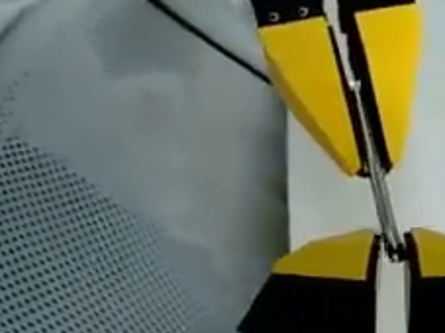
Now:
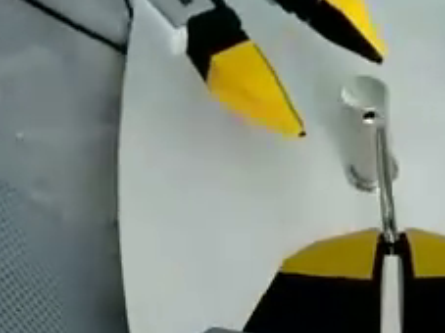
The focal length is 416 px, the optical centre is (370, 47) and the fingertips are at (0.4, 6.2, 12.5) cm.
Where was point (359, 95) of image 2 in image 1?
out of view
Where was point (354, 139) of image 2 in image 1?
out of view
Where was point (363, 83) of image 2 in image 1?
out of view
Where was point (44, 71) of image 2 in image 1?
[194, 97]
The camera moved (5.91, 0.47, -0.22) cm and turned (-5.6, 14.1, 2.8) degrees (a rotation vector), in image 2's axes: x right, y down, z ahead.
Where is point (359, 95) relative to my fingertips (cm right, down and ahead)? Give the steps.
In image 1: out of view, so can't triangulate
Depth ~ 16.8 cm
Right of the camera = (x - centre x) * depth / focal length = (359 - 370) * 16.8 / 416 = -0.4 cm
Down from the camera = (y - centre y) * depth / focal length = (95 - 47) * 16.8 / 416 = 1.9 cm
From the fingertips = (right, down, depth) - fingertips = (-0.4, 1.9, 16.8) - (0.4, 6.2, 12.5) = (-0.8, -4.3, 4.3) cm
Is that point where the fingertips would close? no
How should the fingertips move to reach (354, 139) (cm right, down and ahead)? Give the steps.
In image 1: out of view, so can't triangulate
Depth ~ 18.6 cm
Right of the camera = (x - centre x) * depth / focal length = (354 - 370) * 18.6 / 416 = -0.7 cm
Down from the camera = (y - centre y) * depth / focal length = (139 - 47) * 18.6 / 416 = 4.1 cm
From the fingertips = (right, down, depth) - fingertips = (-0.7, 4.1, 18.6) - (0.4, 6.2, 12.5) = (-1.1, -2.1, 6.1) cm
Is that point where the fingertips would close? no
